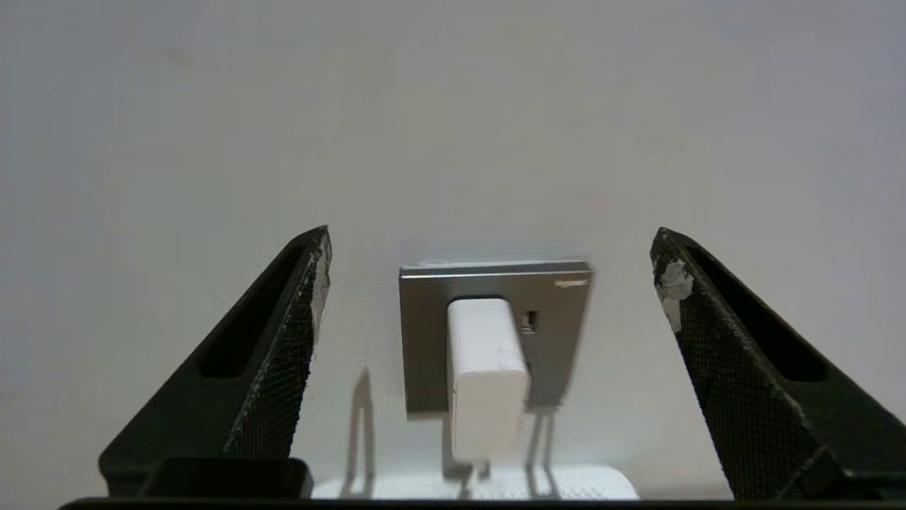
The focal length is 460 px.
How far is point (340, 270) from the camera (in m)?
0.205
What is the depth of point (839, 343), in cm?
24.5
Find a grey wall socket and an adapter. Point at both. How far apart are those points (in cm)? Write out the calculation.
Grey wall socket: pixel (425, 340), depth ~ 21.9 cm
Adapter: pixel (487, 375), depth ~ 18.0 cm
Gap in the image plane ~ 2.8 cm
Depth gap = 21.9 - 18.0 = 3.9 cm
Total distance = sqrt(gap in the image plane**2 + depth gap**2) = sqrt(2.8**2 + 3.9**2) = 4.8 cm
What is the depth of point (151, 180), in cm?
18.0
